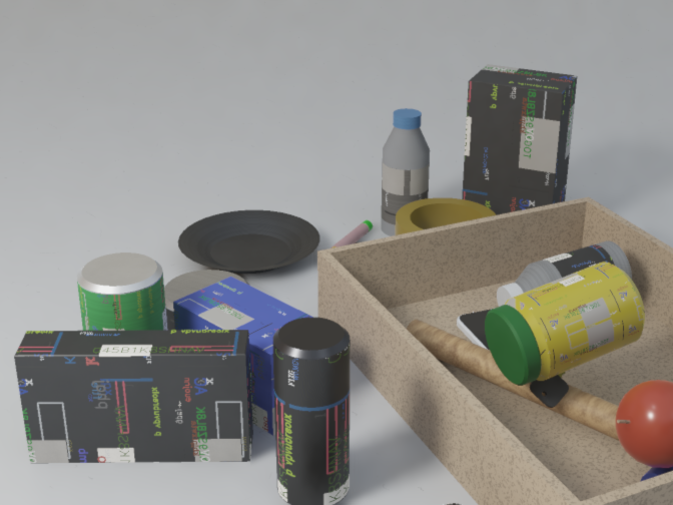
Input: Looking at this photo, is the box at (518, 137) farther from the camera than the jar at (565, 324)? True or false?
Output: true
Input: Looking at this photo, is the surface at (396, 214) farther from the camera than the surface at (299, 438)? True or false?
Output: true
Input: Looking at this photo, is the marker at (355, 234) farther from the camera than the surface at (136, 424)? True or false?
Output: true
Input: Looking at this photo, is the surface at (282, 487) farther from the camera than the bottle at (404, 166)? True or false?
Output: false
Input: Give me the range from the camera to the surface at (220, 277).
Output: 104.1 cm
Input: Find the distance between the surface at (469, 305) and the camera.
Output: 105.7 cm
